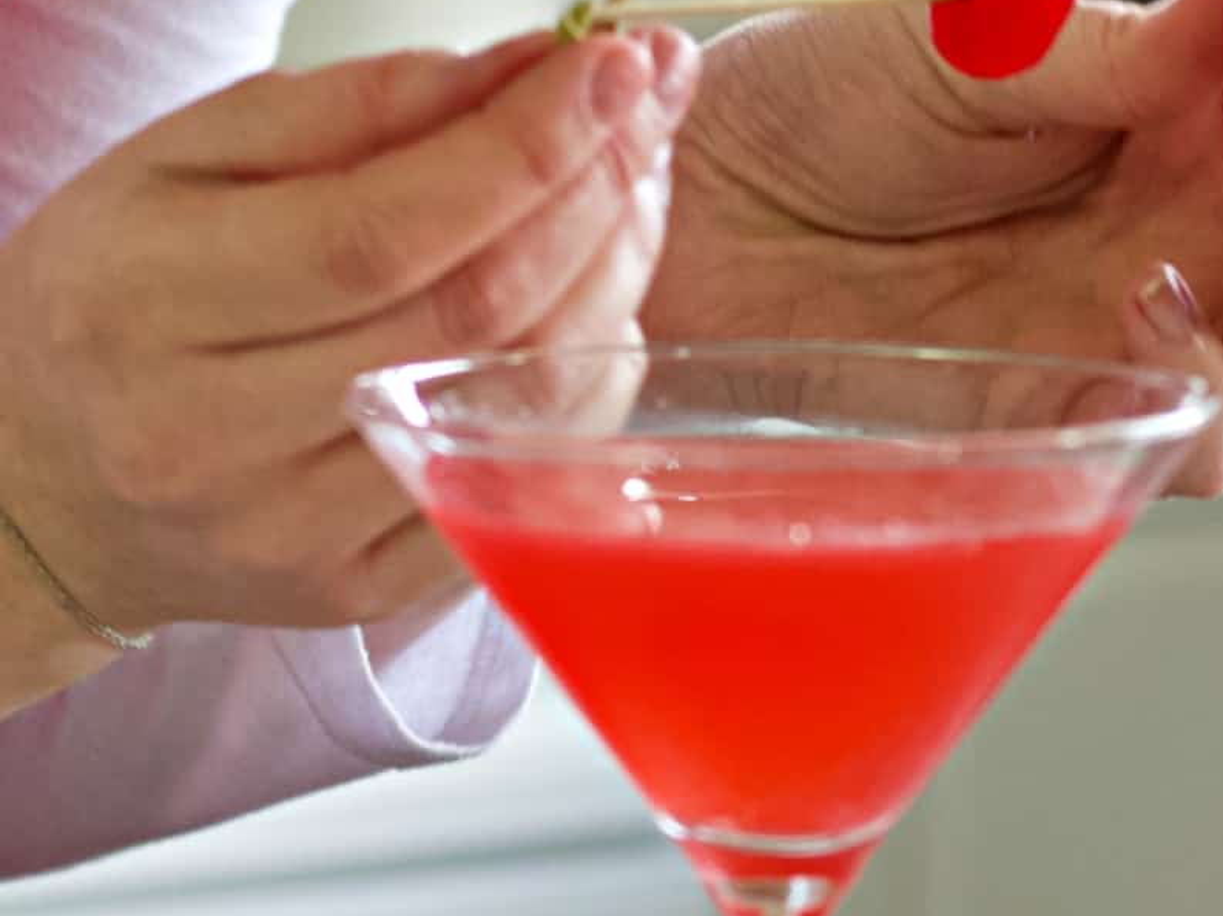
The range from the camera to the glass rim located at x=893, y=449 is 0.492 m.
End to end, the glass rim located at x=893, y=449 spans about 0.103 m.
